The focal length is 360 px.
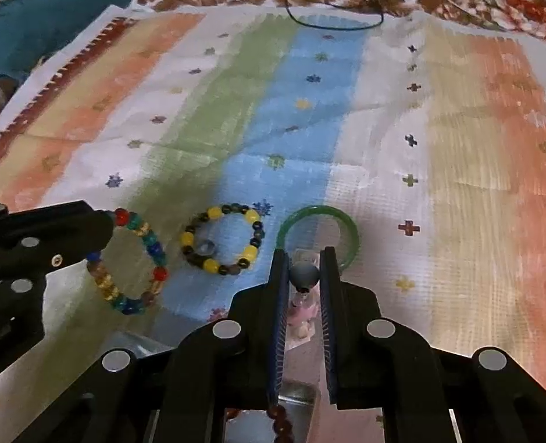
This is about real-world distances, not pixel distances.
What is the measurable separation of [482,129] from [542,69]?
253mm

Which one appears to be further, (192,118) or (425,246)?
(192,118)

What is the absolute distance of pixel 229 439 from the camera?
0.222m

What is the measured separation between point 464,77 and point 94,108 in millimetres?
571

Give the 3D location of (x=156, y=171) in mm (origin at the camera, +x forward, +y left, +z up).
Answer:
(395, 135, 55)

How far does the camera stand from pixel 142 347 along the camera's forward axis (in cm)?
26.9

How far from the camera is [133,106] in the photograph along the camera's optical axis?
1.584ft

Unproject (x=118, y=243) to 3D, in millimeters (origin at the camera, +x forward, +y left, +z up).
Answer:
(338, 155, -25)

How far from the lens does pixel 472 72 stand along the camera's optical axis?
44.6 cm

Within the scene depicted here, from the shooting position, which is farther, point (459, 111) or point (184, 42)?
point (184, 42)

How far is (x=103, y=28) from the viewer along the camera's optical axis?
27.12 inches

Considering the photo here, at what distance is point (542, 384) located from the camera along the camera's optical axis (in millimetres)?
205

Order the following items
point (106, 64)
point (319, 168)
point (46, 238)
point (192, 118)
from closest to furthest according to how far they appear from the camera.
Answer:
point (46, 238)
point (319, 168)
point (192, 118)
point (106, 64)

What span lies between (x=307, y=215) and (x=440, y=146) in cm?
17.3

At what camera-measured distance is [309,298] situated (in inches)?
5.19

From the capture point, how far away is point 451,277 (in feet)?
0.900

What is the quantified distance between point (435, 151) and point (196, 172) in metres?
0.266
